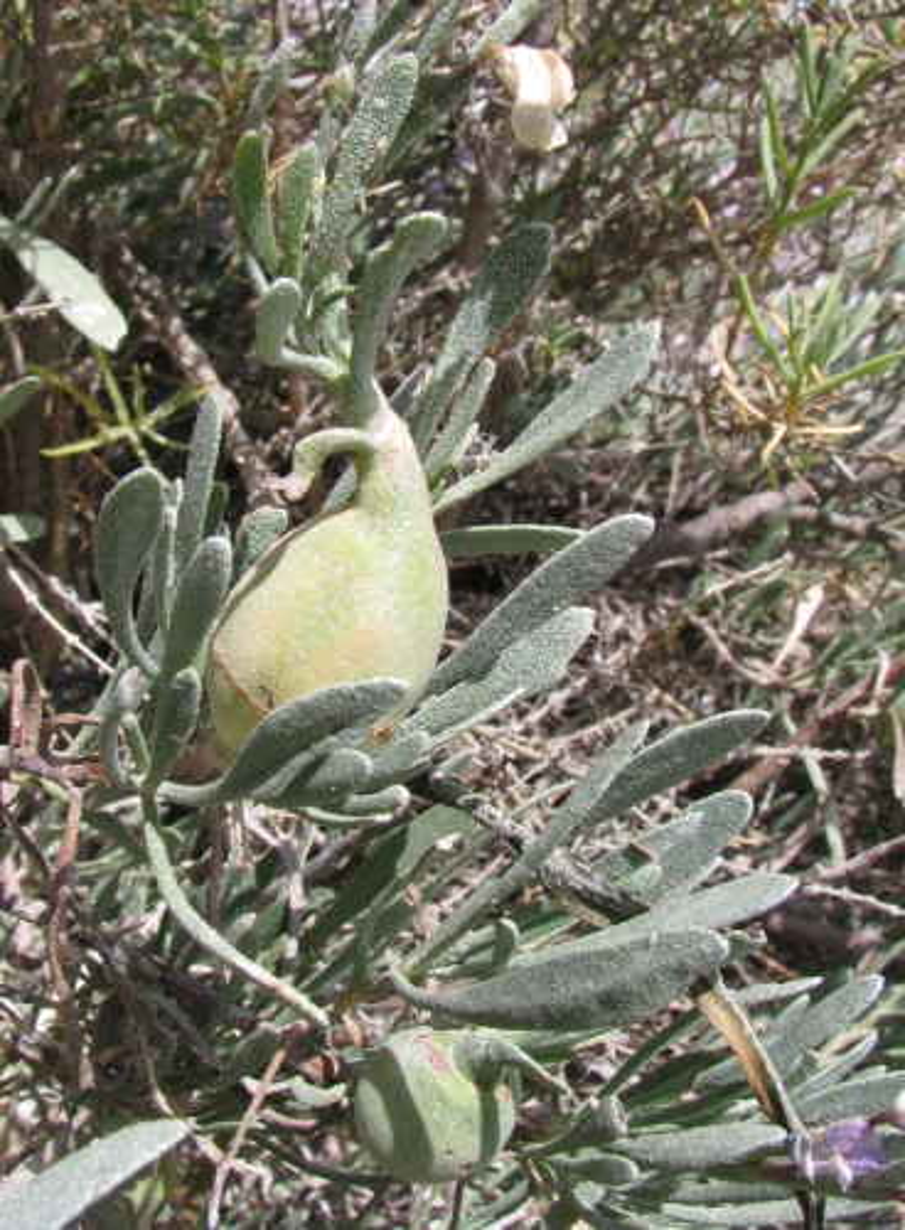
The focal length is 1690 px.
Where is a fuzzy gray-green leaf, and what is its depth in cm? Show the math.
Location: (581, 985)
Endpoints: (409, 1002), (724, 958)
Apparent size = √((724 − 409)² + (1002 − 958)²) = 318 px
Actual size ≈ 3.0 cm
Distance from the camera = focal length × actual size / apparent size = 1690 × 3.0 / 318 = 15.9 cm
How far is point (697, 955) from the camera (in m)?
0.15
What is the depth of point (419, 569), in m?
0.16
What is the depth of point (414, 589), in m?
0.16
